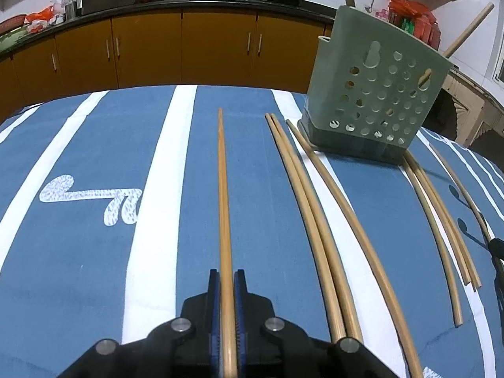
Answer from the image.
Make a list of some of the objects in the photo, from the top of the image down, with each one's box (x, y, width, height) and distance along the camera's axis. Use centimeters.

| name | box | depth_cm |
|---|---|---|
| brown wooden cabinet | [112, 10, 70, 78] | 101.1 |
| brown wooden cabinet | [182, 11, 75, 75] | 106.2 |
| brown wooden cabinet | [252, 14, 72, 79] | 108.0 |
| brown wooden cabinet | [56, 19, 62, 76] | 96.7 |

